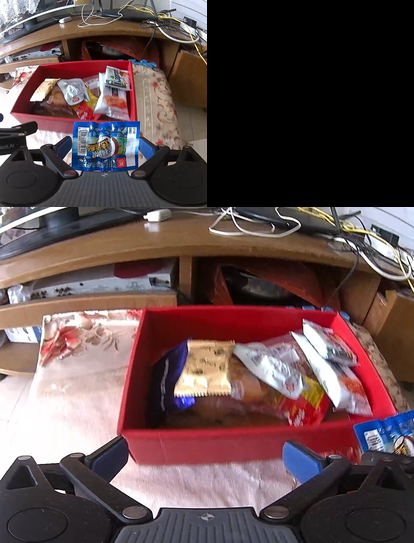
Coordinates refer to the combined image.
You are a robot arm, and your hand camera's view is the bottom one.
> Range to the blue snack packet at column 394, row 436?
152 mm or so.
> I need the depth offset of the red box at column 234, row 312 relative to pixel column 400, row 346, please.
My estimate is -112 mm.
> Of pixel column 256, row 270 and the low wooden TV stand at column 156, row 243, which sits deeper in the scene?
Pixel column 256, row 270.
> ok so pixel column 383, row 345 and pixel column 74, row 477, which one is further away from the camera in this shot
It would be pixel column 383, row 345.
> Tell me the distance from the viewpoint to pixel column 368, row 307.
466 mm or so.
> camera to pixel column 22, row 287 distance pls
363 mm or so.
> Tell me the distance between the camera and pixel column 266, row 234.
368 mm or so.
